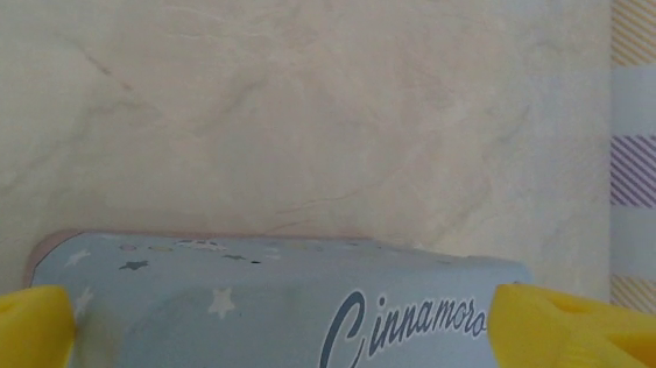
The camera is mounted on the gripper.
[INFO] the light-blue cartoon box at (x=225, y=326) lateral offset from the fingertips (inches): 0.4 to the left
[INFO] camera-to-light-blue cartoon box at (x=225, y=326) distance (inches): 3.4
